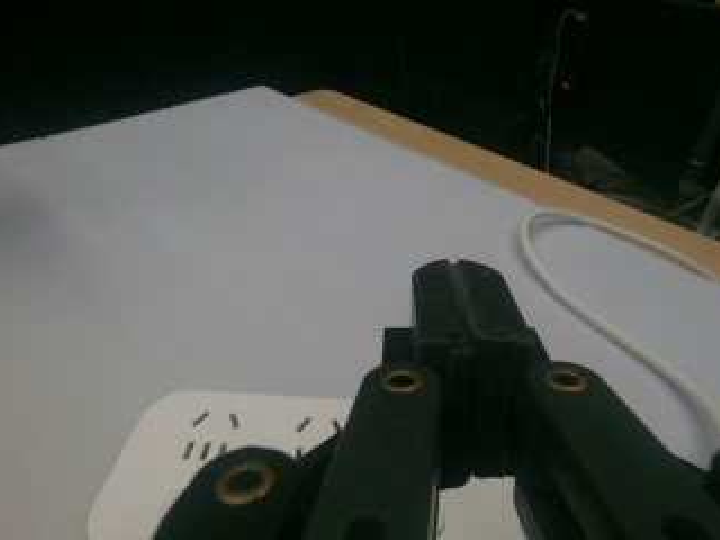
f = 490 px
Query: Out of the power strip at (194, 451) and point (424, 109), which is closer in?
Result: The power strip at (194, 451) is closest.
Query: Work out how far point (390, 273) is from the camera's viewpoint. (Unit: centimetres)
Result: Roughly 33.4 cm.
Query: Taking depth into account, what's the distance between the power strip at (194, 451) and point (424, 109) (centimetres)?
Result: Best guess: 151.0 cm.
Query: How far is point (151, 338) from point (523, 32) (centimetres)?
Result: That's roughly 150.1 cm.
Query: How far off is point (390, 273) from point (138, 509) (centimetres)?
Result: Approximately 20.3 cm.
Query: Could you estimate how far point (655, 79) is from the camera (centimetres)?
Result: The camera is 162.8 cm from point (655, 79).
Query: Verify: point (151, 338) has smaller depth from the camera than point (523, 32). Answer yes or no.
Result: Yes
